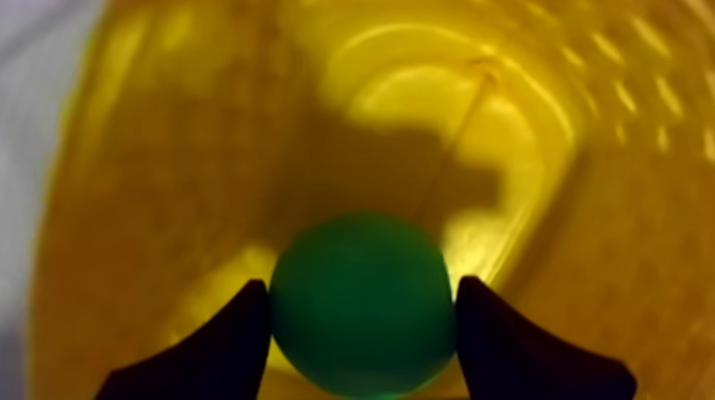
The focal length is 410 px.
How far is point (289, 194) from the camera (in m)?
0.181
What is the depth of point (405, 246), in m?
0.127
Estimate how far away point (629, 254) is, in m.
0.131
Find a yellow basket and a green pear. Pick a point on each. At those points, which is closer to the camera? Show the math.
Yellow basket: at (596, 192), depth ≈ 15.5 cm
Green pear: at (359, 304), depth ≈ 11.4 cm
Compare the depths: 11.4 < 15.5
Closer: green pear
